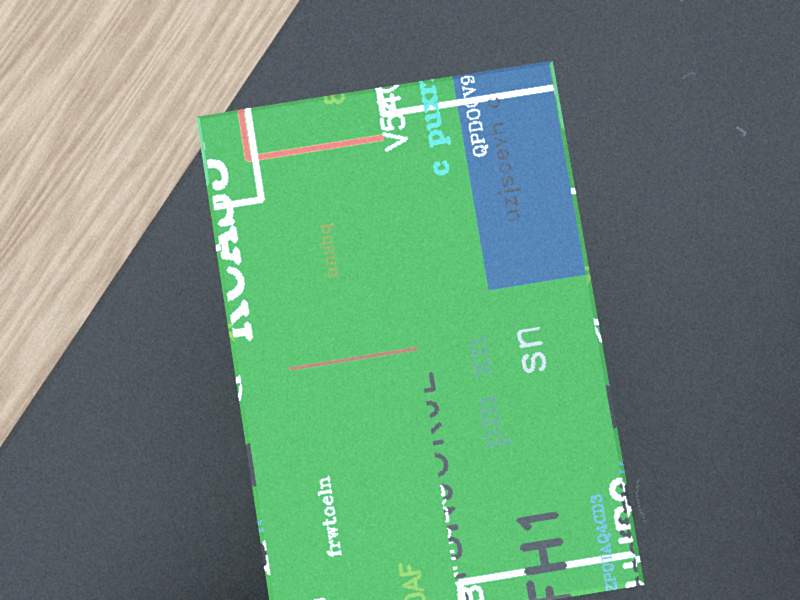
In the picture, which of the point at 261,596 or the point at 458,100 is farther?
the point at 261,596

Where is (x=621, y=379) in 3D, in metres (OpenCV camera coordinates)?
(0.057, 0.021, 0.468)

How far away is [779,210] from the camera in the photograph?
0.474m

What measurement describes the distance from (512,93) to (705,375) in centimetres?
17.5

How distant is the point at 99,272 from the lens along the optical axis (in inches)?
51.54

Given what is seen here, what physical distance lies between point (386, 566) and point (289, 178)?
6.8 centimetres

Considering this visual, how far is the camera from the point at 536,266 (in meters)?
0.311

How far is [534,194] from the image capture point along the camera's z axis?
0.312 metres

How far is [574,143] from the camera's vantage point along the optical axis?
1.561ft

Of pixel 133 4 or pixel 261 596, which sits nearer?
pixel 261 596

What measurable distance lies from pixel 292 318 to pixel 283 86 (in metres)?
0.178

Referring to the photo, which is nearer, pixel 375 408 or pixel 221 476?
pixel 375 408

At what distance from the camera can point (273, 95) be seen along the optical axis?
1.564 feet

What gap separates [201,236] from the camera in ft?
1.550

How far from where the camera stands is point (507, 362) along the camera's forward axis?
1.012 ft

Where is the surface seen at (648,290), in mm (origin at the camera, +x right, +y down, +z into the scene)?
(65, -2, 471)

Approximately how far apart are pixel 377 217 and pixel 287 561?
6.0cm
